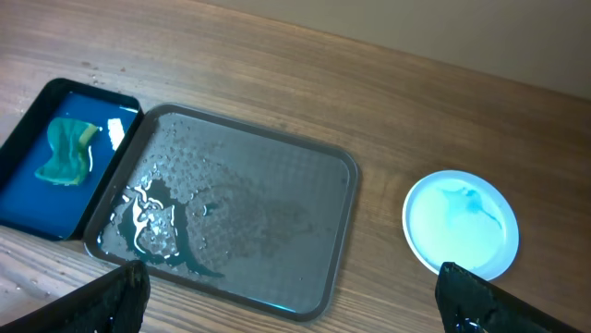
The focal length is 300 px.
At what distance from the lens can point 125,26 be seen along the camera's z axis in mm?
652

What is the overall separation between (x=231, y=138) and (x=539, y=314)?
53.0cm

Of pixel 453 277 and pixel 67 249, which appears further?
pixel 67 249

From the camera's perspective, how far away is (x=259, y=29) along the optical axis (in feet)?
2.182

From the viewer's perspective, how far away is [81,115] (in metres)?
0.558

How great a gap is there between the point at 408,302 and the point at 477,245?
155mm

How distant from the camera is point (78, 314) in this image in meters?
0.065

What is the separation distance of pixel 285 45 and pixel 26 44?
543 mm

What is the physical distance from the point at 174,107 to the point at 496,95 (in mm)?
659

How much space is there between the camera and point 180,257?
0.477 meters

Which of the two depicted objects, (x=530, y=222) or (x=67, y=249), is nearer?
(x=67, y=249)

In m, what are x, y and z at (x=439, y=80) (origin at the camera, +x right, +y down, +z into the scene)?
(0.312, -0.182, 0.636)

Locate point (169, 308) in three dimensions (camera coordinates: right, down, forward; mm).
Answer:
(-188, 217, 453)

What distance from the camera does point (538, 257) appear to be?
1.656ft

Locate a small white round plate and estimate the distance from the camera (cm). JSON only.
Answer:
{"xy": [461, 223], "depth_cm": 51.2}

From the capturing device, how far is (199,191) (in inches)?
20.44

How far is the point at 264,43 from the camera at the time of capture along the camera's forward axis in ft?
2.136

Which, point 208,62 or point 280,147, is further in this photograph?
point 208,62
